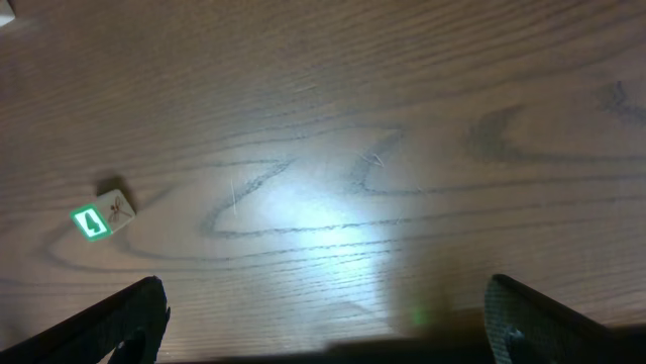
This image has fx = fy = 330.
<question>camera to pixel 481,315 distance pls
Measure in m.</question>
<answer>It's about 0.280 meters away.</answer>
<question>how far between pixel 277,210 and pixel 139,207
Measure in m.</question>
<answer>Roughly 0.129 meters.</answer>
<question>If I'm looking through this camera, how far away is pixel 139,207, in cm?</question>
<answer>Its depth is about 29.3 centimeters.</answer>
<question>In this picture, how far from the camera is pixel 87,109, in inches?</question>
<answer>Depth: 10.4 inches.</answer>
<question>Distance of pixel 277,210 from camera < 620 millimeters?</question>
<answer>yep</answer>
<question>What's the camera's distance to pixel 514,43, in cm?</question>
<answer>Estimated at 20.1 centimeters.</answer>
